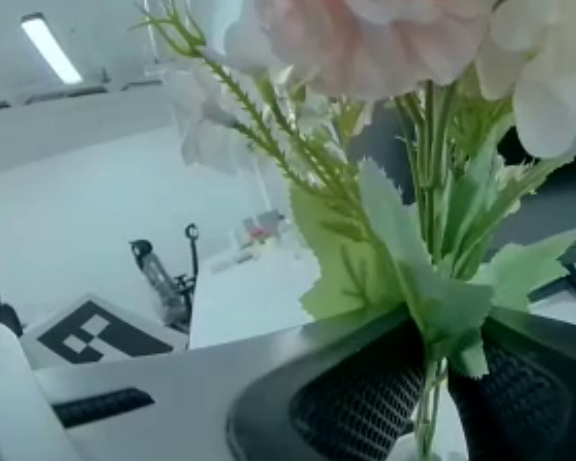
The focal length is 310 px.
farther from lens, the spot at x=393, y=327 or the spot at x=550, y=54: The spot at x=393, y=327
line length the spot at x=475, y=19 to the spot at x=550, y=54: 23 millimetres
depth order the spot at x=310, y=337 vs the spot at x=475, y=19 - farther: The spot at x=310, y=337
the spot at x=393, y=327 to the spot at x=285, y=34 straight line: 87 millimetres
